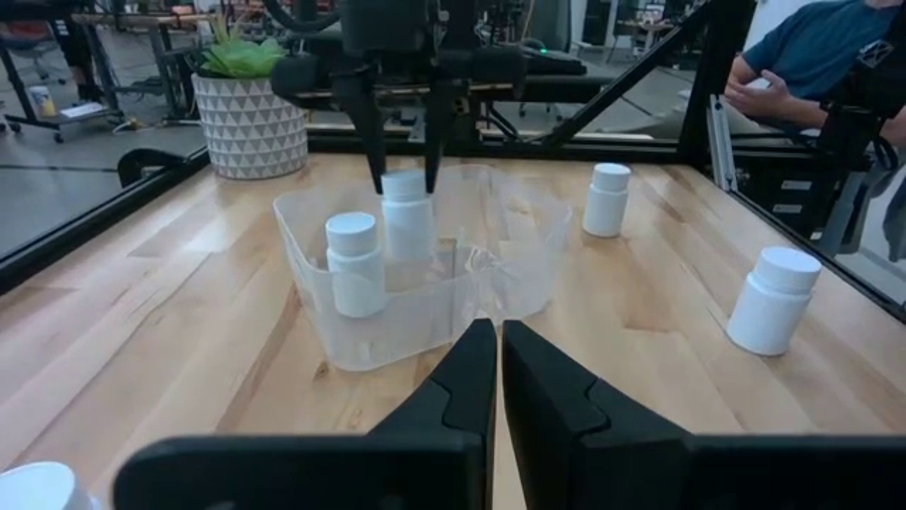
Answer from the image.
Only counting the approach direction, the white cap near (350, 227) is forward of the fingertip plane by 20.9 centimetres.
For the fingers to line up with the bottle near (775, 296), the hand should shift 20.8 centimetres to the right.
The white cap near (350, 227) lies to the gripper's left.
Depth-wise, along the approach, the bottle near (775, 296) lies in front of the fingers by 19.0 centimetres.
